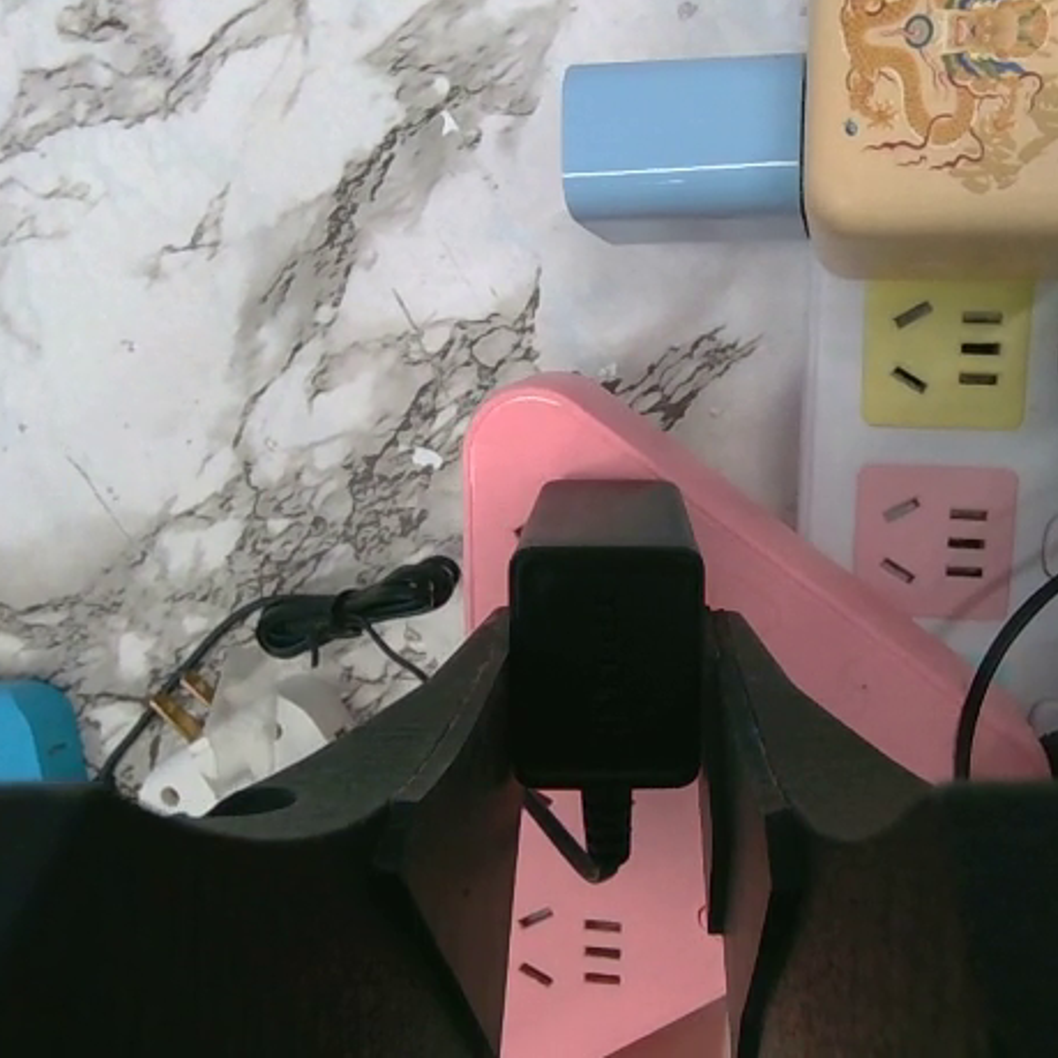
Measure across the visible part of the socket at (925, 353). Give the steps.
True size ≈ 3.5 cm
Edge pixels: (865, 352), (1029, 357)
Size in pixels = √((1029 − 865)² + (357 − 352)²) = 164 px
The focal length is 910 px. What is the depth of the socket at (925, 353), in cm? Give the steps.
Distance = focal length × true size / size in pixels = 910 × 3.5 / 164 = 19.4 cm
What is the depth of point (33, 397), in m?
0.260
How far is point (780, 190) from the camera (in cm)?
15.2
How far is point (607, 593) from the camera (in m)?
0.135
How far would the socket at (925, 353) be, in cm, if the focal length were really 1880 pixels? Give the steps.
Distance = focal length × true size / size in pixels = 1880 × 3.5 / 164 = 40.1 cm
